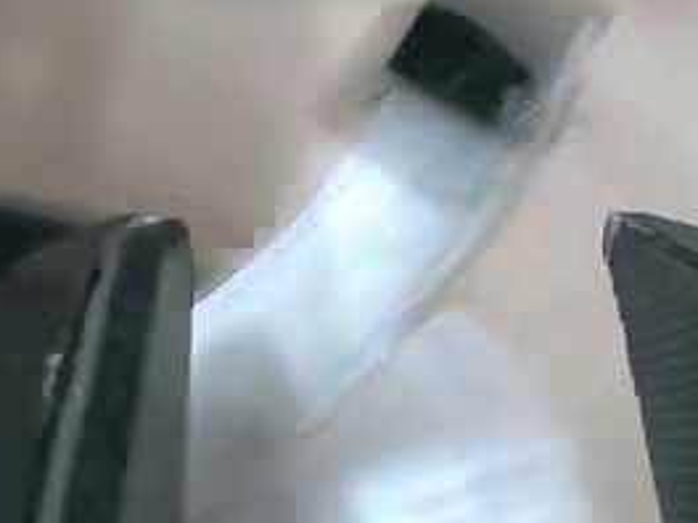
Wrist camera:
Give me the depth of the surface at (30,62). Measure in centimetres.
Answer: 19cm
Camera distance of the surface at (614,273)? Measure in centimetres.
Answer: 12cm
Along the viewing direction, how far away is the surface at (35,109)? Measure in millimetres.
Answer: 187mm
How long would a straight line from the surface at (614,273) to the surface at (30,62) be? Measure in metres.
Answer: 0.12m
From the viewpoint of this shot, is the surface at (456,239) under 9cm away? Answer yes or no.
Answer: no
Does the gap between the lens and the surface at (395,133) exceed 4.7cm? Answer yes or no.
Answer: yes
